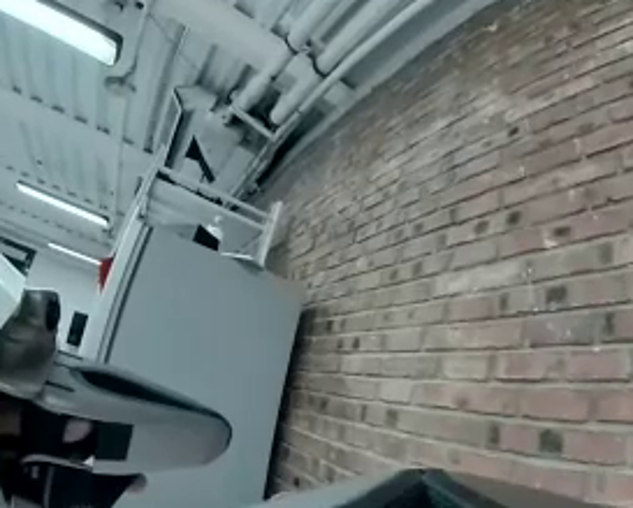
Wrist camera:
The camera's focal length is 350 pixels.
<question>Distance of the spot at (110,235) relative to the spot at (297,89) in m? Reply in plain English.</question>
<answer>Looks like 3.87 m.</answer>
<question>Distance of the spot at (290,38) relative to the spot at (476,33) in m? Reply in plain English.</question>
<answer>Looks like 0.78 m.</answer>
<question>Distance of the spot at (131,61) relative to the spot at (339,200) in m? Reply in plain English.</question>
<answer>Looks like 1.67 m.</answer>
